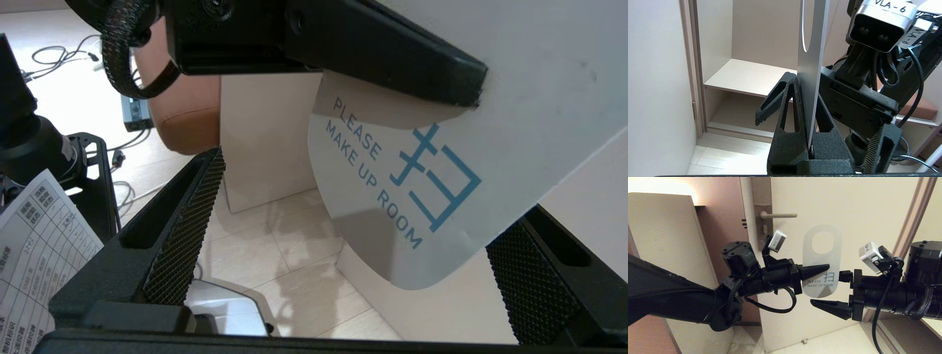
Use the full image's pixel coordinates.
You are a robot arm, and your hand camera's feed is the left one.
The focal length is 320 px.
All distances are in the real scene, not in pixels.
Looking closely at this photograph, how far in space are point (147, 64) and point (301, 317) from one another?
81.7cm

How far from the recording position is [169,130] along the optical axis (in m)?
0.760

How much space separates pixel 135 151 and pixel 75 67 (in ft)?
2.371

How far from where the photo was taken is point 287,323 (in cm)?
86.3

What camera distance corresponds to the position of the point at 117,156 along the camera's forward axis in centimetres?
119.7

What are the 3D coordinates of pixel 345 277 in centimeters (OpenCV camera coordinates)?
(8.8, 29.4, 95.3)

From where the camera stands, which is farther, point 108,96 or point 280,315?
point 108,96

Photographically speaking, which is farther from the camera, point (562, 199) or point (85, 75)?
point (85, 75)

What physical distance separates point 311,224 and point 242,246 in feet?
0.769

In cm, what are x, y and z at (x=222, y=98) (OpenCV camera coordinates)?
(-21.5, -18.6, 73.1)

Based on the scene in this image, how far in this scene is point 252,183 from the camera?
1002 mm

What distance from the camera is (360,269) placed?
2.850ft

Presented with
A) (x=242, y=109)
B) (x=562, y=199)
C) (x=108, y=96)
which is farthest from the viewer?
(x=108, y=96)

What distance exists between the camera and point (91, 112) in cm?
135.4

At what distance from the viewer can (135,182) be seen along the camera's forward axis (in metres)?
1.141

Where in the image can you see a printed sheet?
(40, 236)

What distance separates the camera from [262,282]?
936 millimetres

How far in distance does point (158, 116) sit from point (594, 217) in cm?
82.7
